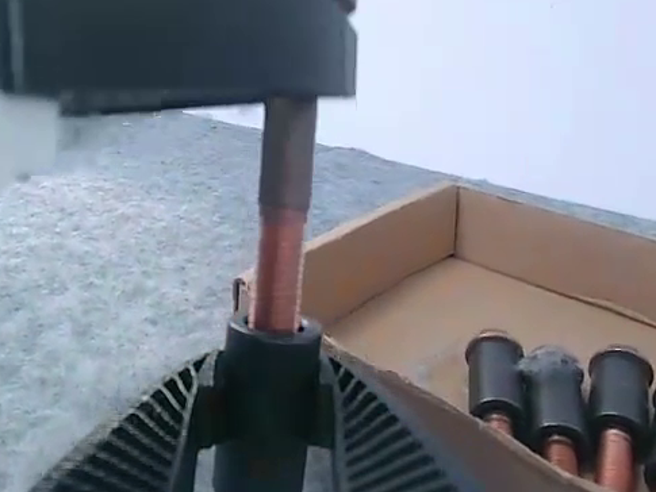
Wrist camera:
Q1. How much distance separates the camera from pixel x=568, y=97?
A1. 38.5 cm

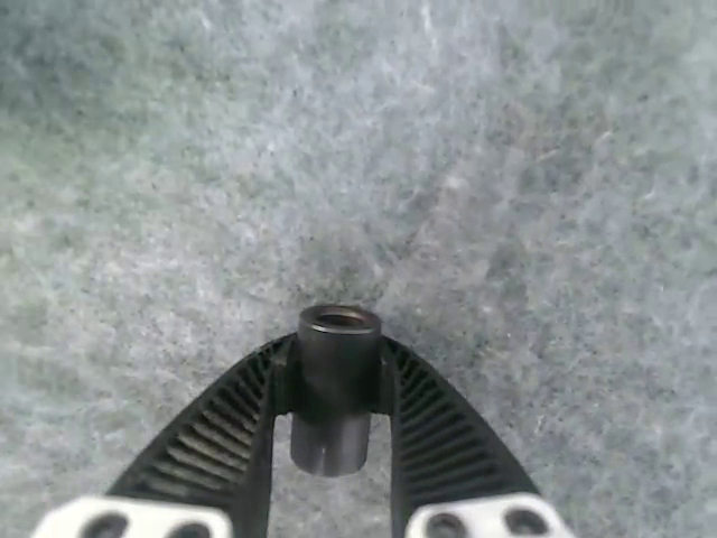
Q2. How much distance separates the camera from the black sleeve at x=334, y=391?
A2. 10.7 cm

